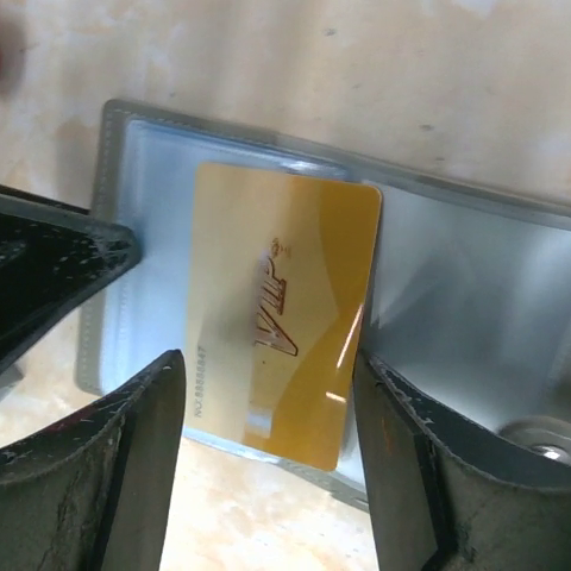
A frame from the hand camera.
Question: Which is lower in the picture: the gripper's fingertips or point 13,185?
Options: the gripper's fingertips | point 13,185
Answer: the gripper's fingertips

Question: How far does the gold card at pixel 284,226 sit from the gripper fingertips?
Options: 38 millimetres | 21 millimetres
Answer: 38 millimetres

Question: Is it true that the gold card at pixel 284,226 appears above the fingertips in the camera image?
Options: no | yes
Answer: yes

